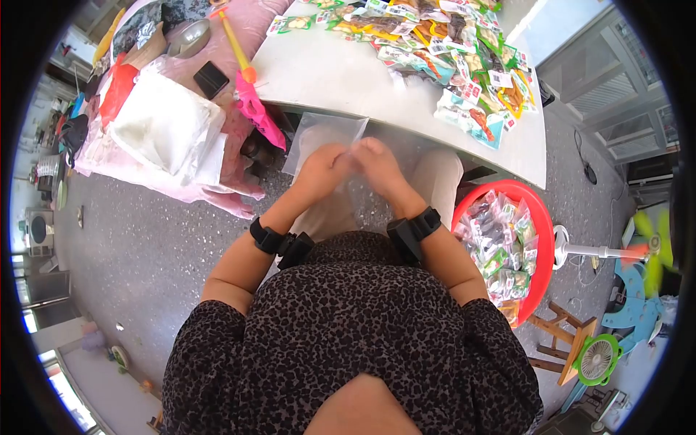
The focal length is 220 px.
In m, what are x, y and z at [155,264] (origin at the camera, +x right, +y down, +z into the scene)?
(-1.105, 0.266, 0.884)

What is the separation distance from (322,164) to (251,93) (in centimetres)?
28.5

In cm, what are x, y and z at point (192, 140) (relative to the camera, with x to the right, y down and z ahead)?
(-34.5, -17.0, 37.9)

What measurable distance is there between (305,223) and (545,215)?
98.5cm

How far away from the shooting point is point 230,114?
0.49m

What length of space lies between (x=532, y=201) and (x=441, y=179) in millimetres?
668

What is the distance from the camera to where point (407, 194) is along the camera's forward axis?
1.093 ft

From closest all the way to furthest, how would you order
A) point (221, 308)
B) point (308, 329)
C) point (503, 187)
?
1. point (308, 329)
2. point (221, 308)
3. point (503, 187)

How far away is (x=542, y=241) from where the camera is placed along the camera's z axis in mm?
713

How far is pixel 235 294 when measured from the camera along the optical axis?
272 mm

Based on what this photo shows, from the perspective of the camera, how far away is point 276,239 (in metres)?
0.32

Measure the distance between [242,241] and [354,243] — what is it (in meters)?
0.19

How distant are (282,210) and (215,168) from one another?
30.4cm

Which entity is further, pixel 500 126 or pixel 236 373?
pixel 500 126

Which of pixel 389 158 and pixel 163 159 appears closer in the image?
pixel 389 158

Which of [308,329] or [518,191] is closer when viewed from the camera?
[308,329]

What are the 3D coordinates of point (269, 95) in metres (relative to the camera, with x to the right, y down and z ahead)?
(-0.175, -0.270, 0.411)

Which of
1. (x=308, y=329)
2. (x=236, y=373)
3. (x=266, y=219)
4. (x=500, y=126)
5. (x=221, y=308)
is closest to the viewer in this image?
(x=236, y=373)

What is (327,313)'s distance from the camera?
208mm

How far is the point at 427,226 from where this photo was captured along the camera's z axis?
1.081ft

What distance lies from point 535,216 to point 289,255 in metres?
1.00

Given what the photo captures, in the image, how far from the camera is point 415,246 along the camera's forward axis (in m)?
0.33

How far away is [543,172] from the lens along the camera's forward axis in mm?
405
